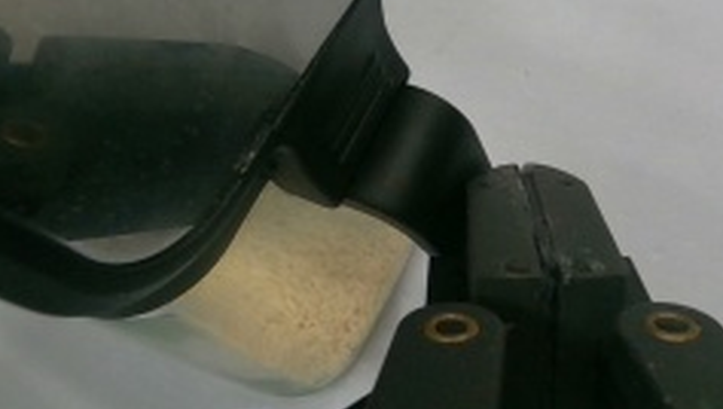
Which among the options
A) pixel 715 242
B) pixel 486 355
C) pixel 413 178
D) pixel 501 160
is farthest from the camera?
pixel 501 160

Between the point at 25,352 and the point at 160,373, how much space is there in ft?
0.132

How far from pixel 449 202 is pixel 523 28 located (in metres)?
0.107

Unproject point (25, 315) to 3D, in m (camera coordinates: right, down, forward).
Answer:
(-0.087, 0.029, 0.191)

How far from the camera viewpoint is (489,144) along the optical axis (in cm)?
16.8

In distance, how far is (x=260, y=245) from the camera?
0.175 meters

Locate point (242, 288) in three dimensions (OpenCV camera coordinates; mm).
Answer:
(-28, 21, 171)

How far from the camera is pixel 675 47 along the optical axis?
0.533 feet

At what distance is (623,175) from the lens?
0.152 metres

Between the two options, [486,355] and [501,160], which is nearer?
[486,355]

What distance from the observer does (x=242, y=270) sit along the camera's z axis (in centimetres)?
17.3

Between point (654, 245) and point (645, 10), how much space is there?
70 mm

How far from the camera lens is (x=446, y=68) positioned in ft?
0.602

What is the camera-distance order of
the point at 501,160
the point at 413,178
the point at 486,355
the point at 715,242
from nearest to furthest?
the point at 486,355, the point at 413,178, the point at 715,242, the point at 501,160

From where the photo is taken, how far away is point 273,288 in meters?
0.168

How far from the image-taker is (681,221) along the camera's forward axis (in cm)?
14.2

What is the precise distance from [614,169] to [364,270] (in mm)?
65

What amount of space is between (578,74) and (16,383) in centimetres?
16.3

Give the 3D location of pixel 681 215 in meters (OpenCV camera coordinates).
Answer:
(0.073, 0.003, 0.143)

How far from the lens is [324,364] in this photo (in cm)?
15.4

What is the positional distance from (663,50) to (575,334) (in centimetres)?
12.0

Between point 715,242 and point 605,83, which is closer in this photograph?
point 715,242

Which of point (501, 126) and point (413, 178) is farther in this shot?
point (501, 126)
